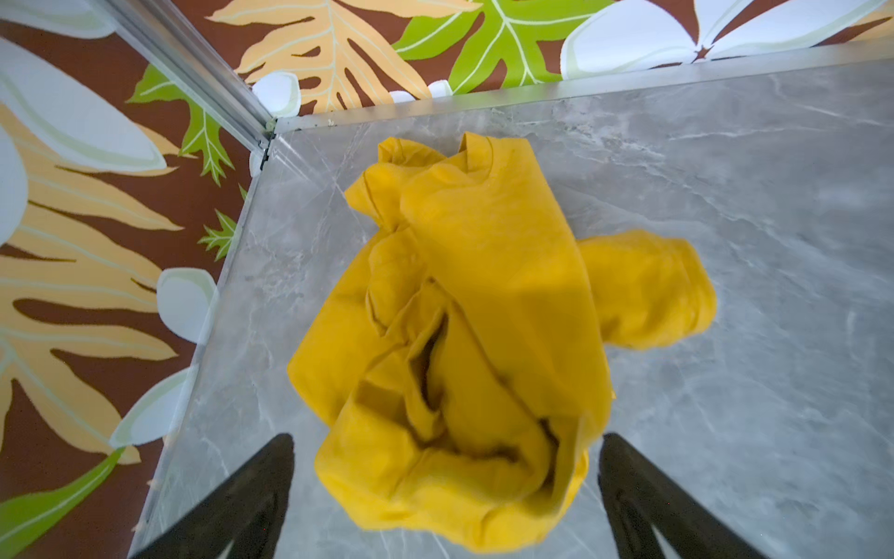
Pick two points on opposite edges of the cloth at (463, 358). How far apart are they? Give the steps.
True span ≈ 18.5 cm
Endpoints: (358, 525), (559, 207)
Span in the image = √((559 - 358)² + (525 - 207)²) = 376 px
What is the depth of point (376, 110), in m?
0.347
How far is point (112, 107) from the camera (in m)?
0.273
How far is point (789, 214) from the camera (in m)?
0.206
